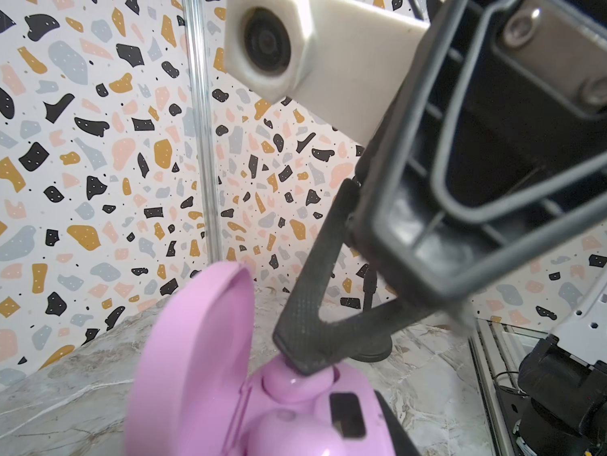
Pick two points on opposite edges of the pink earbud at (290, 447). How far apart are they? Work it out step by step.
Real size ≈ 2.0 cm
Edges: (246, 447), (345, 447)
Size in the image = 345 - 246 = 99 px
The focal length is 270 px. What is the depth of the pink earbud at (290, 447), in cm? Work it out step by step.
Depth = focal length * real size / size in the image = 270 * 2.0 / 99 = 5.5 cm
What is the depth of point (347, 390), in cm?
7.4
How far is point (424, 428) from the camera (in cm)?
39.1
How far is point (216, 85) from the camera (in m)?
0.717
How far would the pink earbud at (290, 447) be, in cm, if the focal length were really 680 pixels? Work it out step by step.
Depth = focal length * real size / size in the image = 680 * 2.0 / 99 = 13.7 cm
